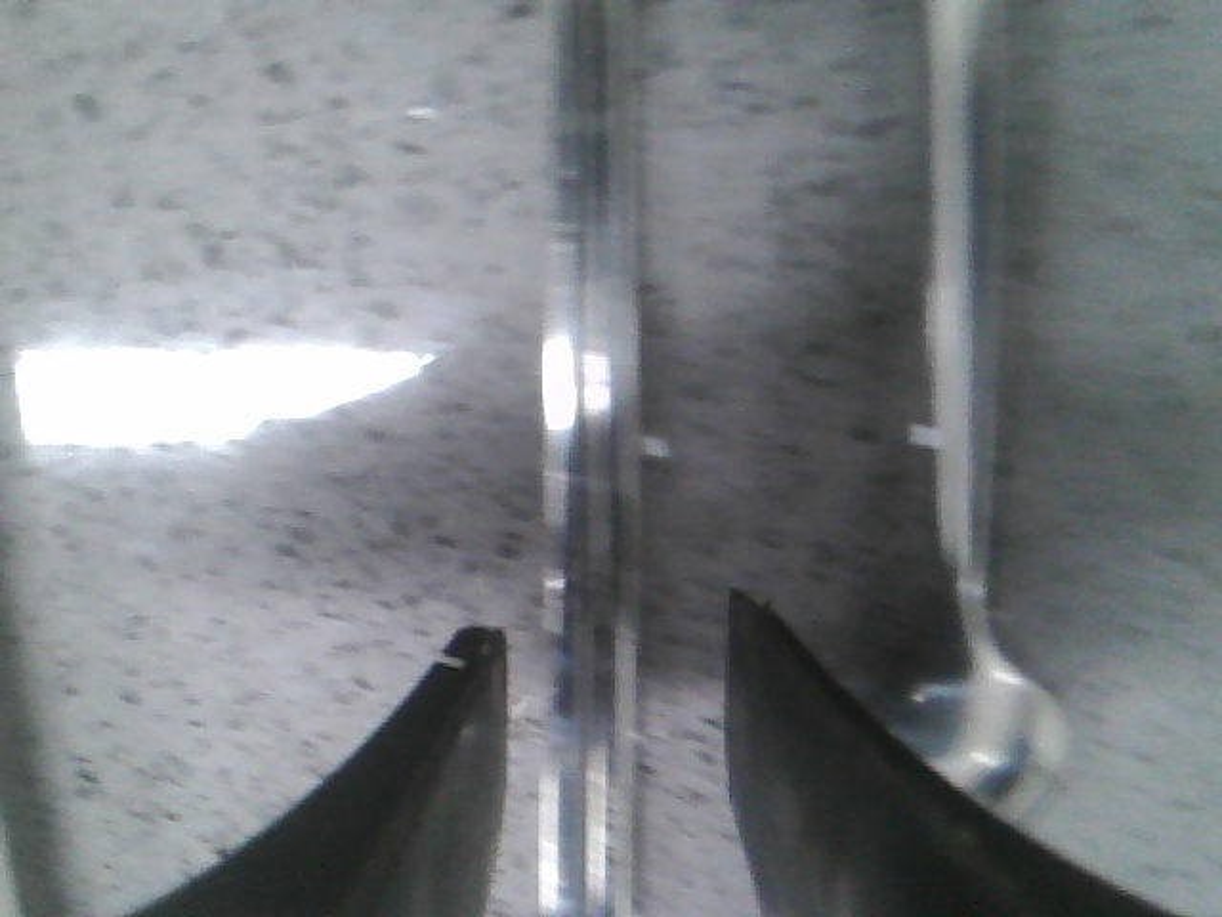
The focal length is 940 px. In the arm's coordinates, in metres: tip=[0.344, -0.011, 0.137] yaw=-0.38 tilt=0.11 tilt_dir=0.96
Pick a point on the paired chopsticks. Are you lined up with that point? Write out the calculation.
Paired chopsticks: pixel (589, 383)
Going straight down, the gripper lands at: (622, 603)
Gap right in the picture ≈ -0.004 m
Gap up in the picture ≈ 0.035 m
Picture right, in the arm's axes = (cos(yaw), sin(yaw)) = (cos(-0.38), sin(-0.38)) = (0.929, -0.371)
Picture up, in the arm's axes = (-sin(yaw), cos(yaw)) = (0.371, 0.929)
Move = gap right × picture right + gap up × picture up = -0.004 × (0.929, -0.371) + 0.035 × (0.371, 0.929) = (0.009, 0.034) m
Goal = tip + move = (0.344, -0.011) + (0.009, 0.034) = (0.353, 0.023) m
Distance to move = √(0.009² + 0.034²) = 0.035 m
Lined up (within 0.02 m)? 0.035 ≥ 0.02, so no
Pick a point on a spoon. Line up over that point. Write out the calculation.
Spoon: pixel (965, 383)
Going straight down, the gripper lands at: (622, 603)
Gap right in the picture ≈ 0.049 m
Gap up in the picture ≈ 0.033 m
Picture right, in the arm's axes = (cos(yaw), sin(yaw)) = (cos(-0.38), sin(-0.38)) = (0.929, -0.371)
Picture up, in the arm's axes = (-sin(yaw), cos(yaw)) = (0.371, 0.929)
Move = gap right × picture right + gap up × picture up = 0.049 × (0.929, -0.371) + 0.033 × (0.371, 0.929) = (0.058, 0.012) m
Goal = tip + move = (0.344, -0.011) + (0.058, 0.012) = (0.402, 0.001) m
Distance to move = √(0.058² + 0.012²) = 0.059 m
Already lined up (within 0.02 m)? 0.059 ≥ 0.02, so no
